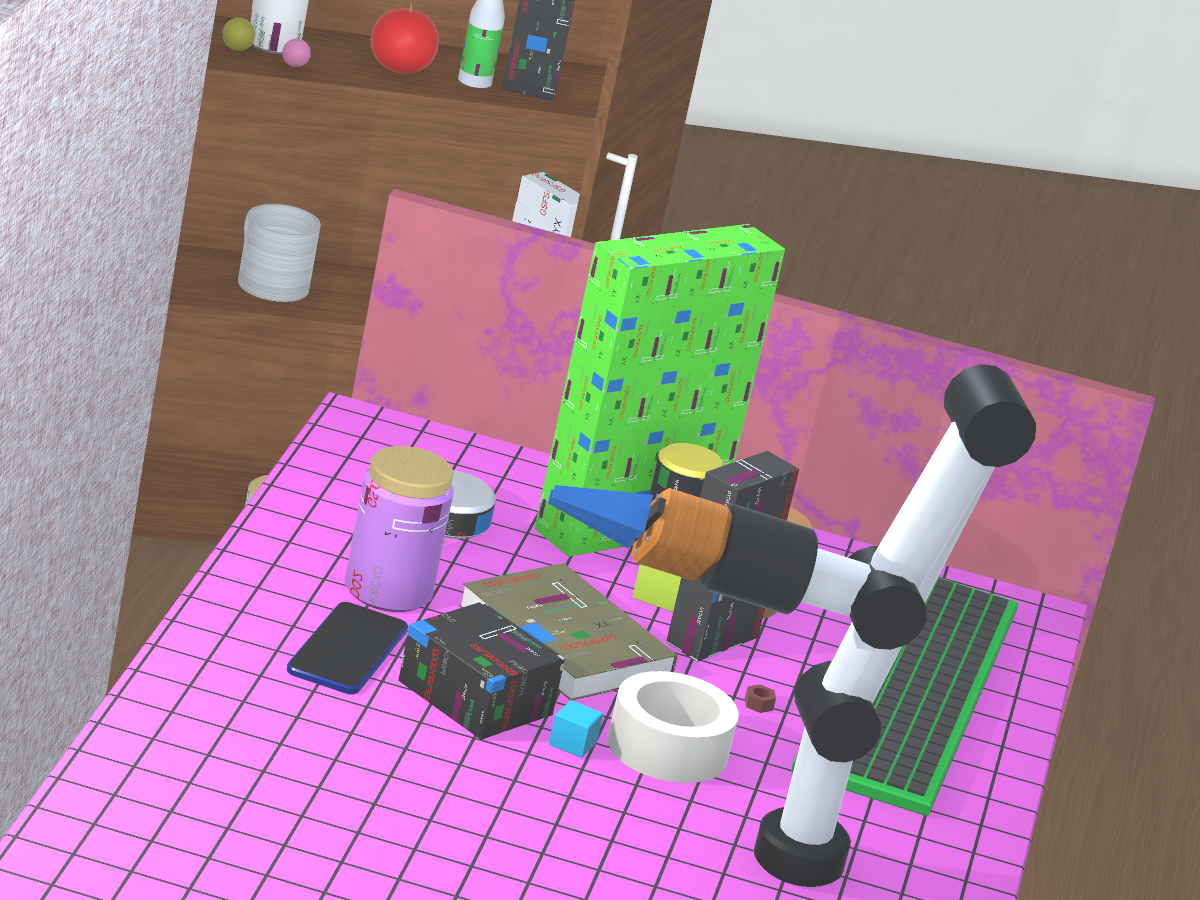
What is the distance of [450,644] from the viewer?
3.43 metres

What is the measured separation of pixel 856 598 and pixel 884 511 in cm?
93.9

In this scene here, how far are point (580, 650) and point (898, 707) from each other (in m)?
0.30

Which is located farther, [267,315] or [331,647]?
[267,315]

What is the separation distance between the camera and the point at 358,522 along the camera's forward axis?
3.56m

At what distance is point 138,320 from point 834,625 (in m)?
0.77

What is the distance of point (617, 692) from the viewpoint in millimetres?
3531

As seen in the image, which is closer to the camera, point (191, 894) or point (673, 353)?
point (191, 894)

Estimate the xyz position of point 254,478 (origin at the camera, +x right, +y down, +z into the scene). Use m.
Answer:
(-0.452, 0.037, 5.027)

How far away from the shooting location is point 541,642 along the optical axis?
3.46 meters

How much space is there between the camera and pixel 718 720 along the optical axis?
134.86 inches

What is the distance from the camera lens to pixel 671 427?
374.4cm

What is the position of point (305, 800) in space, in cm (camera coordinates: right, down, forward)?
(-25.0, 29.8, 326.7)

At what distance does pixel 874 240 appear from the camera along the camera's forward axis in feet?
20.30

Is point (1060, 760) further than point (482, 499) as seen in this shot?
Yes

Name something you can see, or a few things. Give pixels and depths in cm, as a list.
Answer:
- book (574,627): 357.3 cm
- jar (400,529): 353.6 cm

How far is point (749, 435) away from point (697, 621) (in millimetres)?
505

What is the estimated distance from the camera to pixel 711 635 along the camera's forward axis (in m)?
3.61
